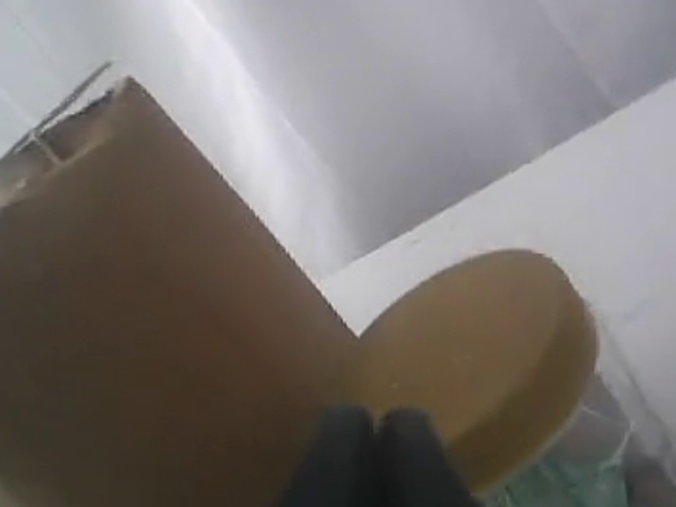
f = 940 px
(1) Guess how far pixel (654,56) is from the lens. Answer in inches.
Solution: Around 29.2 inches.
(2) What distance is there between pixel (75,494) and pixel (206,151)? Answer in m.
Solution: Around 0.583 metres.
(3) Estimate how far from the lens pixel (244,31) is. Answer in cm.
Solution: Around 80.5 centimetres.
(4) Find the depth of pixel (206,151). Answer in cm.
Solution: Around 87.9 centimetres.
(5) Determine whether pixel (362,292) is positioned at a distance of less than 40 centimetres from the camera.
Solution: No.
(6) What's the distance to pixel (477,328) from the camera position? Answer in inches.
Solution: Around 11.4 inches.
